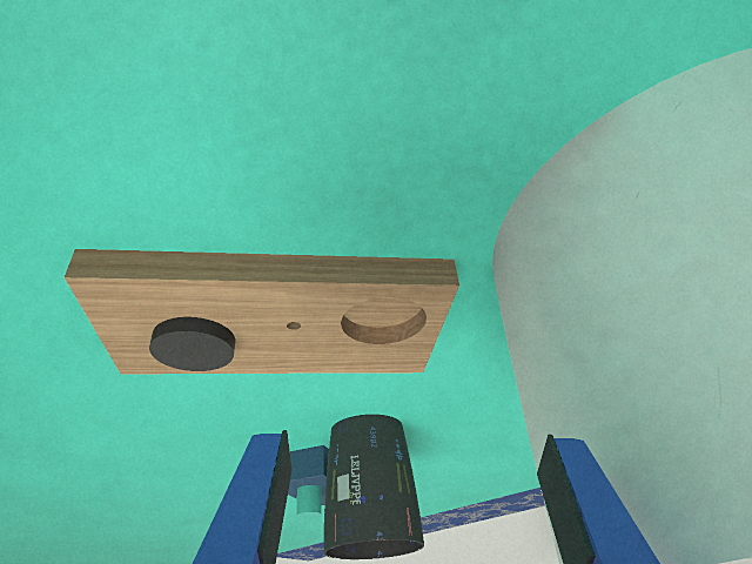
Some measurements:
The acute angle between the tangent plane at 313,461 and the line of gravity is 0 deg.
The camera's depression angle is 37 deg.
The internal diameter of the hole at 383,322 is 3.8cm.
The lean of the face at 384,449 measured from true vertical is 6 deg.
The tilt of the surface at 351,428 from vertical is 7 deg.
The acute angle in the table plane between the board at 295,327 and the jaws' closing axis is 7 deg.
